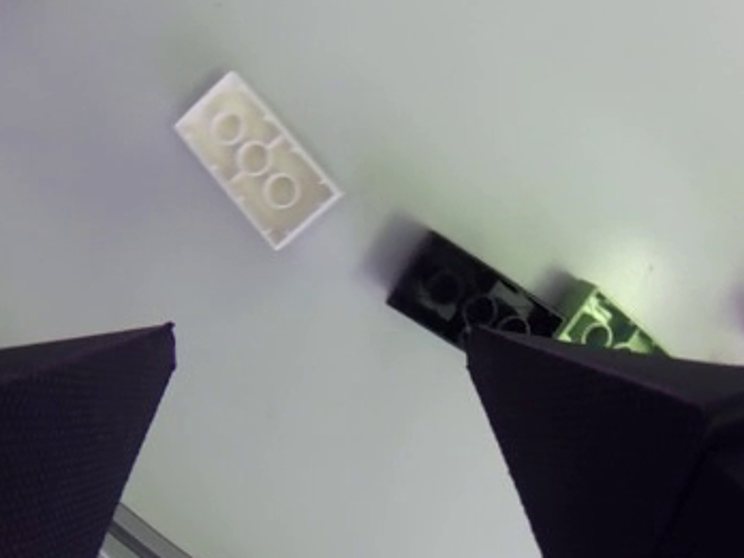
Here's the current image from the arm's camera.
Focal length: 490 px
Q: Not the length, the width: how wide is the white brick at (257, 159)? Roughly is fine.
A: It measures about 35 mm.
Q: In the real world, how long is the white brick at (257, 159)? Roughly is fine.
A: 72 mm.
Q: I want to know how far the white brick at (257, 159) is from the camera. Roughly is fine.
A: Estimated at 199 mm.
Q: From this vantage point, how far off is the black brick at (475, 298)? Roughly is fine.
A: Depth: 170 mm.
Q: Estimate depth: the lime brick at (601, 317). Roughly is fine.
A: Estimated at 165 mm.
